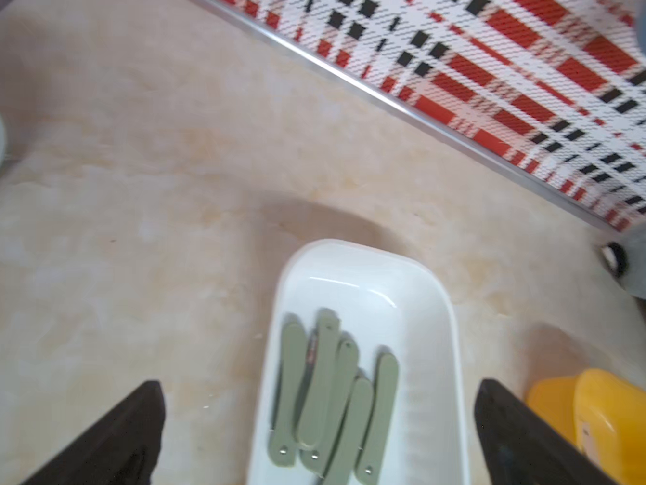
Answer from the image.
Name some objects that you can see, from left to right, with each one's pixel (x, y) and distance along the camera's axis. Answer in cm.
- green knife: [282, 445]; 25.4 cm
- green knife: [310, 426]; 25.3 cm
- green knife: [316, 460]; 25.8 cm

